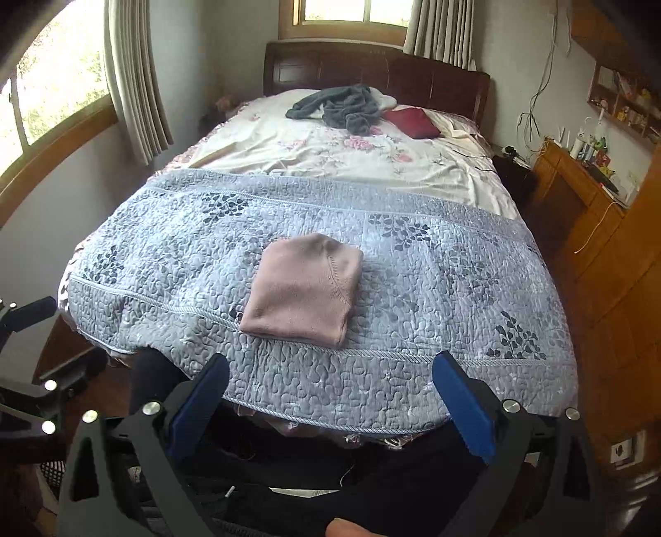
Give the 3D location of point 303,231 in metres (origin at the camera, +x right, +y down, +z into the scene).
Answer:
(-0.081, -0.151, 0.754)

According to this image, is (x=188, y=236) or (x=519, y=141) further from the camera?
(x=519, y=141)

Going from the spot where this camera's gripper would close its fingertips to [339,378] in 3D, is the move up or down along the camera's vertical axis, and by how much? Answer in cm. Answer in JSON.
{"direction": "down", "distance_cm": 15.4}

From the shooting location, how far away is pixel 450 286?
1.967 ft

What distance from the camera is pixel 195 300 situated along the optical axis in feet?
1.74

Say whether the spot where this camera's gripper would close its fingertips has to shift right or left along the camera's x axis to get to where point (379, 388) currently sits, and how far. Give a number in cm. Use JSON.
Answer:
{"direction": "right", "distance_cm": 9.4}

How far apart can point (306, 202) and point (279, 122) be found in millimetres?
821

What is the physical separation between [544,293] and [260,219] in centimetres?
94.0

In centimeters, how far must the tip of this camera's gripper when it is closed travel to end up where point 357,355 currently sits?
39.1

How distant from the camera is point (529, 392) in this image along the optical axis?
399 mm

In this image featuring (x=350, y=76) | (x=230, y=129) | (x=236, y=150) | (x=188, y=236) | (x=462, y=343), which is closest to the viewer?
(x=462, y=343)

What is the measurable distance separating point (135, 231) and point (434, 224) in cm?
100.7

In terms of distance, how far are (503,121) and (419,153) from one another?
4.454ft

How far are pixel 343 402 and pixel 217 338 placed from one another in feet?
0.96

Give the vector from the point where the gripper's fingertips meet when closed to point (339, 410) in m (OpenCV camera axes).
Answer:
(0.015, 0.208, 0.305)

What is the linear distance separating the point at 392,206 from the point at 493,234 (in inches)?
14.82

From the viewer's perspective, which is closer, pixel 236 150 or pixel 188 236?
pixel 188 236

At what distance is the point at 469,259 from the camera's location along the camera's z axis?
65.7 centimetres

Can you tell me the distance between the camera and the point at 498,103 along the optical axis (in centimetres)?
138.5

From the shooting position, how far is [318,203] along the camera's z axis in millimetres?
852

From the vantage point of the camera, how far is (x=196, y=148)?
1.06 metres

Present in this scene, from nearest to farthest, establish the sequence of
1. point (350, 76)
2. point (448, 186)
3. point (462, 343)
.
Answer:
point (462, 343)
point (448, 186)
point (350, 76)

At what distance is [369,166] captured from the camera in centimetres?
101.5

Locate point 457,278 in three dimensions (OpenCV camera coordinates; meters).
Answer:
(0.336, -0.007, 0.614)

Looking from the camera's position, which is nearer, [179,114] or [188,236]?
[188,236]

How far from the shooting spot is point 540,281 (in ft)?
2.01

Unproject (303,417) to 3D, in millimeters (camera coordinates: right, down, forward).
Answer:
(-52, 256, 424)
